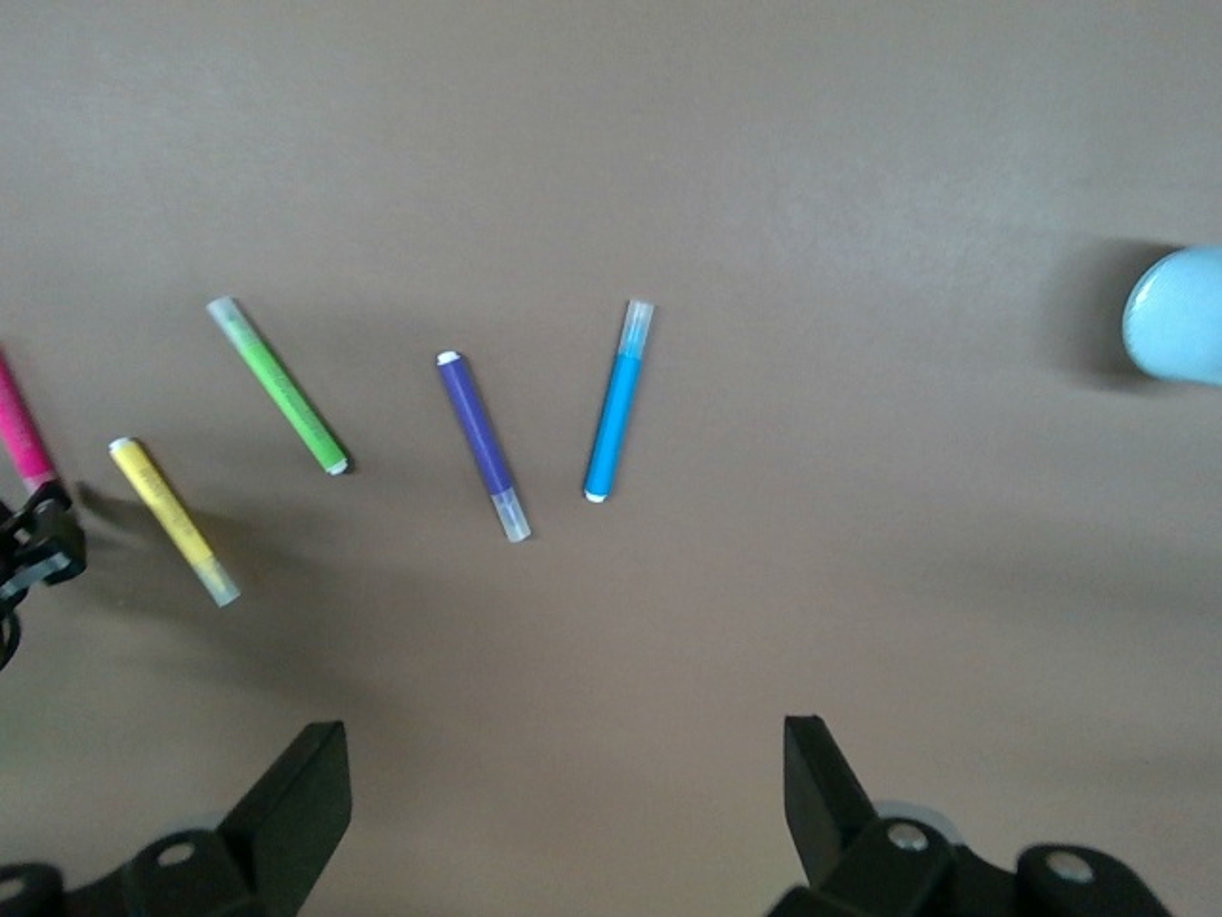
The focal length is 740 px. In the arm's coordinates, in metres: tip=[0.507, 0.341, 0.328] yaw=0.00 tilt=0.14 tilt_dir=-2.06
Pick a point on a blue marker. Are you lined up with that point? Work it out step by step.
Blue marker: pixel (600, 478)
Spot straight below the gripper: (627, 432)
Gap right in the image ≈ -0.017 m
Gap up in the image ≈ -0.030 m
Image right, in the arm's axes = (cos(yaw), sin(yaw)) = (cos(0.00), sin(0.00)) = (1.000, 0.000)
Image up, in the arm's axes = (-sin(yaw), cos(yaw)) = (0.000, 1.000)
Move = gap right × image right + gap up × image up = -0.017 × (1.000, 0.000) + (-0.030) × (0.000, 1.000) = (-0.017, -0.030) m
Target = tip + move = (0.507, 0.341) + (-0.017, -0.030) = (0.490, 0.311) m
Length of the move = √((-0.017)² + (-0.030)²) = 0.034 m
Lined up (within 0.02 m)? 0.034 ≥ 0.02, so no
